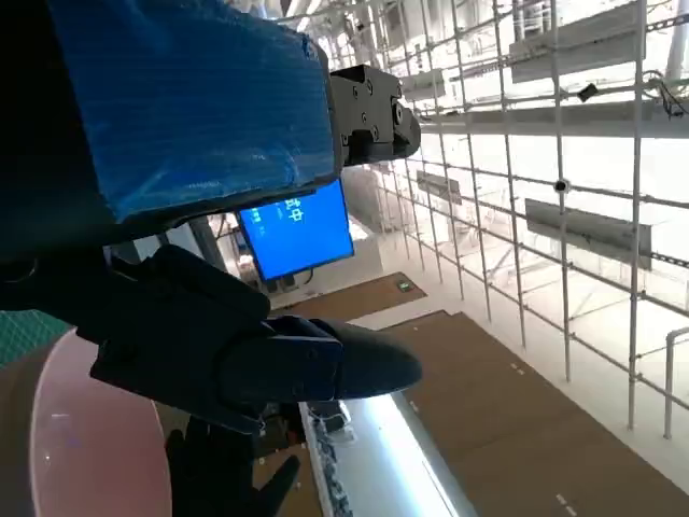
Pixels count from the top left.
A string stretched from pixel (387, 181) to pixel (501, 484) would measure 12.8 ft.
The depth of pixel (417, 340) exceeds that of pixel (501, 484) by 4.6 ft.
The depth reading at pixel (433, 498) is 8.0 ft.
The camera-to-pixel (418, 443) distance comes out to 9.0 ft.
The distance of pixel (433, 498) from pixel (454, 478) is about 0.6 ft.
